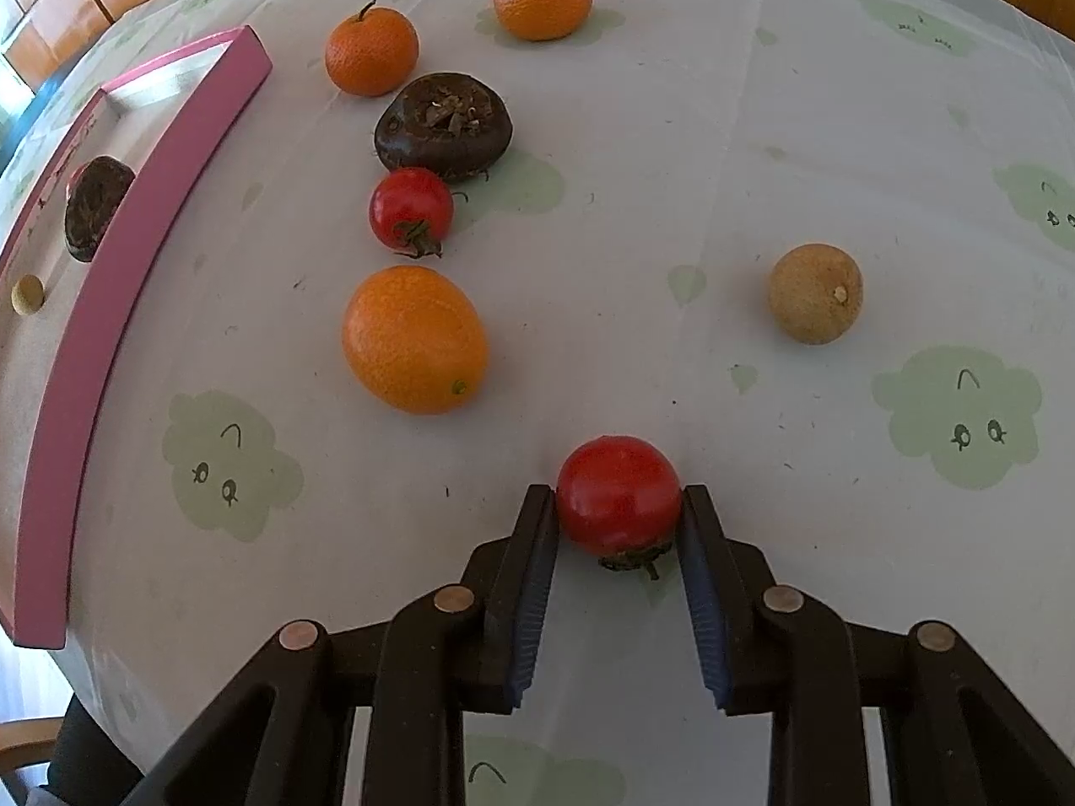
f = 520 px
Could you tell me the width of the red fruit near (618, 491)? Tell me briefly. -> Roughly 2.7 cm.
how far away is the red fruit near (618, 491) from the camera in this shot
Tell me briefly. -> 10.5 cm or so.
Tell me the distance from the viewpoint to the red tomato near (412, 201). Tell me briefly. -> Maybe 13.6 cm.
